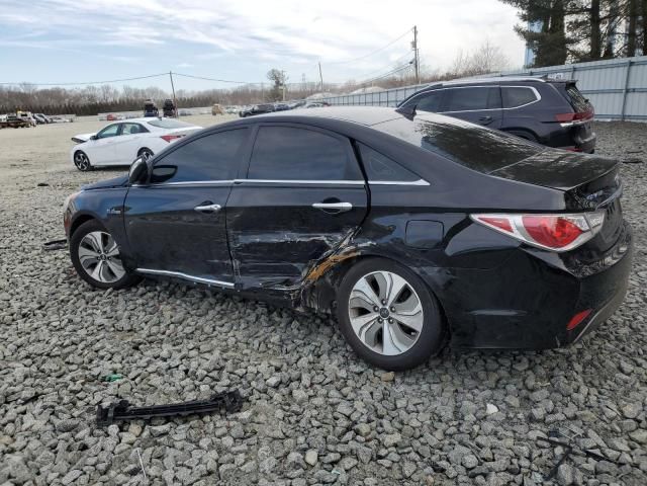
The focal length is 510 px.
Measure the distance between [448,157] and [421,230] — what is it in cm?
50

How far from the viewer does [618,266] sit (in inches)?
112

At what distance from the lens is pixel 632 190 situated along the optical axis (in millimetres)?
7590

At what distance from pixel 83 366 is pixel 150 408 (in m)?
0.88

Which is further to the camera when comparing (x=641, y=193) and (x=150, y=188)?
(x=641, y=193)

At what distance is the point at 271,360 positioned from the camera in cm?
343

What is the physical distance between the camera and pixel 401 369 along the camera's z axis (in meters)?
3.07

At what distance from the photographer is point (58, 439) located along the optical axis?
276 cm

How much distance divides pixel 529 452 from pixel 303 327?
72.2 inches

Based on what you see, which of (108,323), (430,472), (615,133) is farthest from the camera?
(615,133)

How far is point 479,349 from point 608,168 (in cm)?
134

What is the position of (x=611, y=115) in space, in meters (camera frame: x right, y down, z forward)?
(10.12, -4.46, 18.02)

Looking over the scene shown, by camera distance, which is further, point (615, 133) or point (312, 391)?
point (615, 133)

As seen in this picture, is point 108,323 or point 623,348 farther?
point 108,323

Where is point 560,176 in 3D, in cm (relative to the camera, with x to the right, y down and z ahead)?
(131, -37, 283)

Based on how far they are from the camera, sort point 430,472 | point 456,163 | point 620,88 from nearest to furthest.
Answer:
1. point 430,472
2. point 456,163
3. point 620,88

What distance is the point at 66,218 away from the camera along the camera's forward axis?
4.96 m

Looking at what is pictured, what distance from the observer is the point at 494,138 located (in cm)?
363

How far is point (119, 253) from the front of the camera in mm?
4551

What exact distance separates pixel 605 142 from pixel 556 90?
5735 mm

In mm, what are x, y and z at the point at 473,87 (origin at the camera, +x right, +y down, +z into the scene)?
(2732, -2824, 9320)

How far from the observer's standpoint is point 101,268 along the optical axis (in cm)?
475

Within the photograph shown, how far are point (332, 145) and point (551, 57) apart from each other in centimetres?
2729
